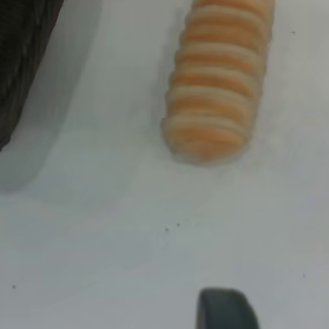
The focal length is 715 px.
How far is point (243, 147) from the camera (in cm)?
51.4
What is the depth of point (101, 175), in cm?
51.5
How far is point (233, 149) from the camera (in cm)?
48.3
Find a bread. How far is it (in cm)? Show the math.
Position in the image: (219, 65)
Edges: (173, 59), (265, 78)
Size in the image = √((265 − 173)² + (78 − 59)²) = 94 px
Physical size ≈ 6.4 cm
Depth = focal length × physical size ÷ size in the image = 715 × 6.4 ÷ 94 = 48.7 cm
